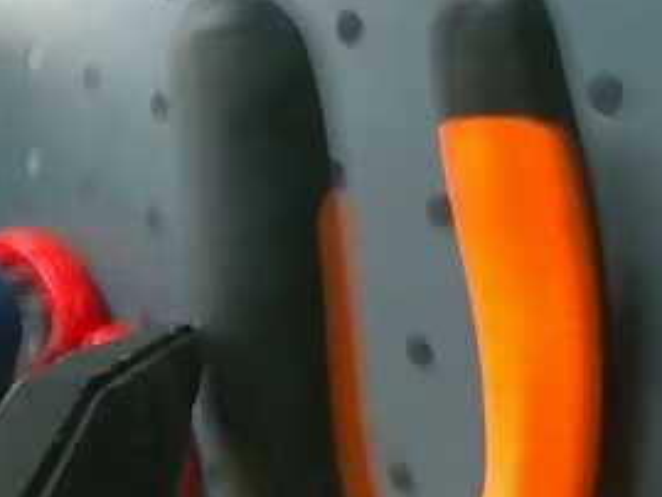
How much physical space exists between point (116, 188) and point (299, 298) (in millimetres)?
133

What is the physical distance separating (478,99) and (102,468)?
0.072m

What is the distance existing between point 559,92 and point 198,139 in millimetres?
58

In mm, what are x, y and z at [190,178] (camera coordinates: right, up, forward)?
(-13, 7, 94)

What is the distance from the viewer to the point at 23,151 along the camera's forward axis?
0.798 feet

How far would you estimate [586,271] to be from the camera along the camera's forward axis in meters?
0.129

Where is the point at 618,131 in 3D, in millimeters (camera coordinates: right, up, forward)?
(39, 16, 129)

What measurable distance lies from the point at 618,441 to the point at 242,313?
7.1 centimetres

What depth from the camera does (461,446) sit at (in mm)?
157

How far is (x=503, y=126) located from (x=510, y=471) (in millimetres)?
48

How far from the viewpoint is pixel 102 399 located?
3.15 inches

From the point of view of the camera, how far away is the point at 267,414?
0.304ft

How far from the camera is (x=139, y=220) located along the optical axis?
0.213 metres

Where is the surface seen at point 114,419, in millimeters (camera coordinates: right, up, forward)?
(-17, -14, 81)

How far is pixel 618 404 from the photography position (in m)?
0.136

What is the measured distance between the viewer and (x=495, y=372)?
134 millimetres

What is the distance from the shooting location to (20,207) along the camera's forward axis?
0.814ft
